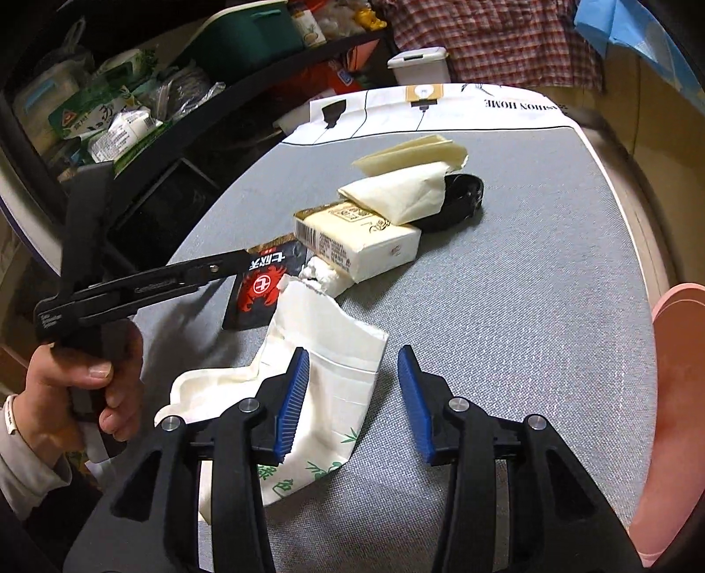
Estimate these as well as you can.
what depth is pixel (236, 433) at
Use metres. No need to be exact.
0.06 metres
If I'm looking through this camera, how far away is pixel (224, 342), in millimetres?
194 millimetres
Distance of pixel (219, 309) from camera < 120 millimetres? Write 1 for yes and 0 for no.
0
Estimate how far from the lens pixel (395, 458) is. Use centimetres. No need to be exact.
11 centimetres
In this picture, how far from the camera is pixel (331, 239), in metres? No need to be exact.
0.16 metres
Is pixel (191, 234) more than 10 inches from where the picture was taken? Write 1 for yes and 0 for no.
1
